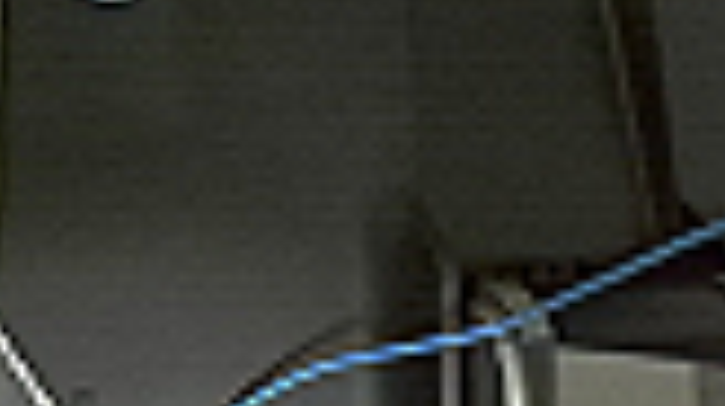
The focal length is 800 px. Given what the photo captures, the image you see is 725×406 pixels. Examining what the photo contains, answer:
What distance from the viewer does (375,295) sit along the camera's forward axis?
44.1 centimetres

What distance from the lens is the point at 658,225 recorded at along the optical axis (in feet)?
1.78

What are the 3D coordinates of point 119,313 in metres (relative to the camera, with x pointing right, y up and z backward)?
(-0.120, -0.055, -0.420)

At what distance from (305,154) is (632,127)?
254 millimetres

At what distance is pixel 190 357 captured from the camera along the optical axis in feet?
1.38

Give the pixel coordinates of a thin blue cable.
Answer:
[641,269]

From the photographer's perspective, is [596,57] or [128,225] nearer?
[128,225]

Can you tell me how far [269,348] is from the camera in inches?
16.87

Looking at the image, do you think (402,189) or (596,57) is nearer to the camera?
(402,189)

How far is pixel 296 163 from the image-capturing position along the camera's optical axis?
453 mm

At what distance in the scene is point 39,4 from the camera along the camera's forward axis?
433 mm

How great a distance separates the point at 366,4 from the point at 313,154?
99mm

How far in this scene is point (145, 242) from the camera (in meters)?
0.43

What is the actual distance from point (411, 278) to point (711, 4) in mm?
327

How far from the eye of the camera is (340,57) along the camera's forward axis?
470mm

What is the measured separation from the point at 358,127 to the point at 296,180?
0.05 meters

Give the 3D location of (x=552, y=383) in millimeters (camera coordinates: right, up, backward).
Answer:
(86, -82, -358)
